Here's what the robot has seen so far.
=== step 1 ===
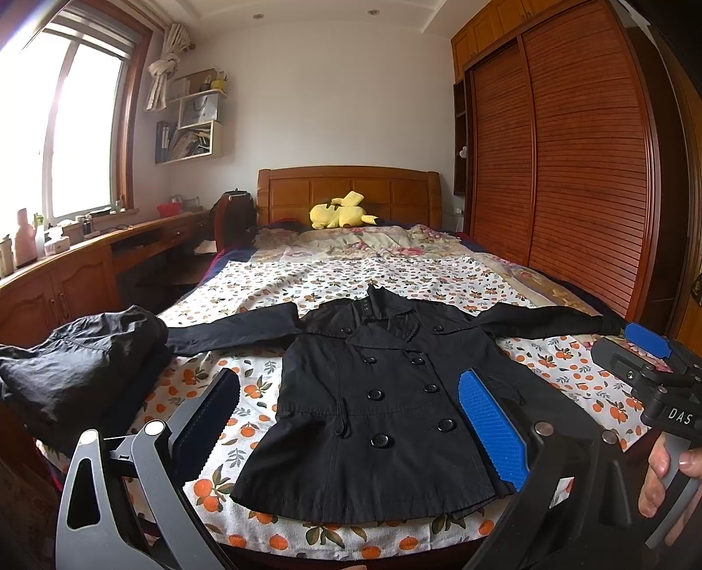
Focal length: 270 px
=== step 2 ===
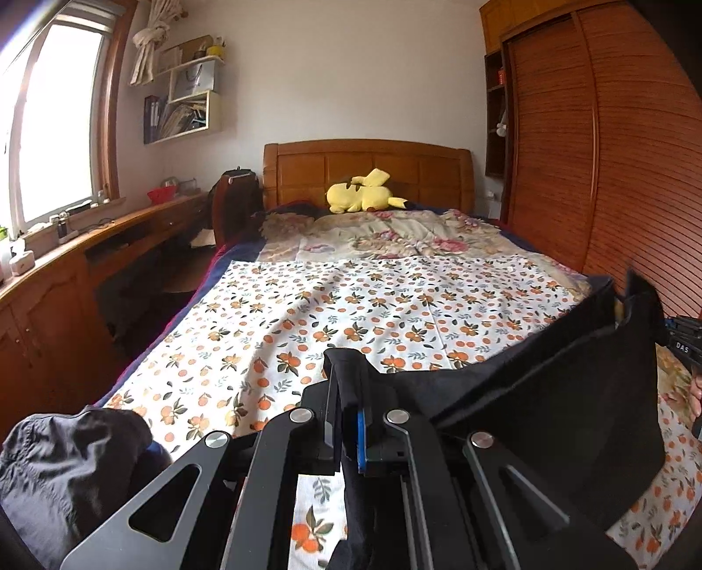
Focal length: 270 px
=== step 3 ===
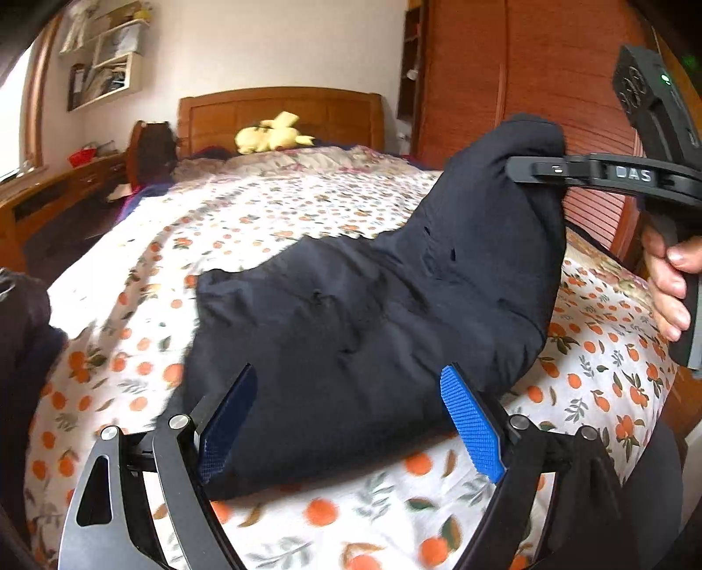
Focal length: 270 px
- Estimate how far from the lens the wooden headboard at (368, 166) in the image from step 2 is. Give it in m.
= 1.68
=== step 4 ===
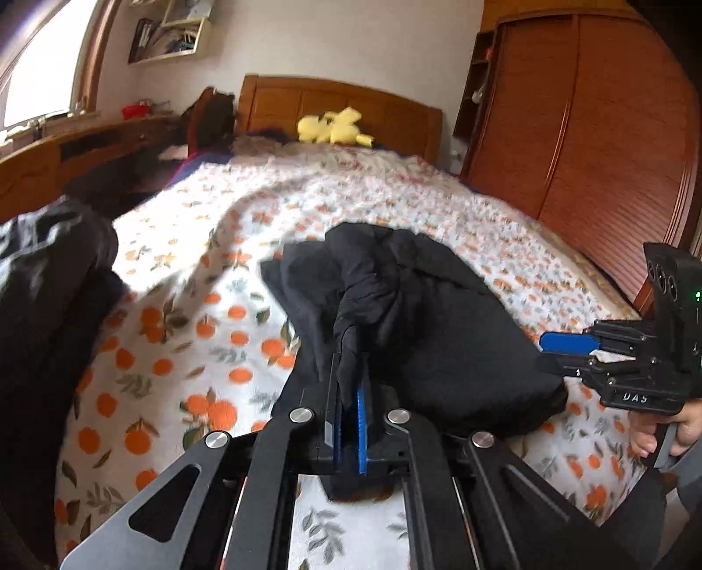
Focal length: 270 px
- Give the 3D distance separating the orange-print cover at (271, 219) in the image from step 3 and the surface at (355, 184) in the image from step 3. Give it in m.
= 0.47
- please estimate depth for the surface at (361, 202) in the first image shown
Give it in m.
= 2.04
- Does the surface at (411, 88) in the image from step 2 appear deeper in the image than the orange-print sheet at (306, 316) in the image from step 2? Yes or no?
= Yes
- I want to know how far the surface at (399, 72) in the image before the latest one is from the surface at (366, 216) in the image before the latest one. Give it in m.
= 1.95
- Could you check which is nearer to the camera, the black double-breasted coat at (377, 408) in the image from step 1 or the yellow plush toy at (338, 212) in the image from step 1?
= black double-breasted coat
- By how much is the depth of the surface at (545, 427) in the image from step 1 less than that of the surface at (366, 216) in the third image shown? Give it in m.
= 0.57
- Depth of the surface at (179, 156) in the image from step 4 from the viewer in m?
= 1.09
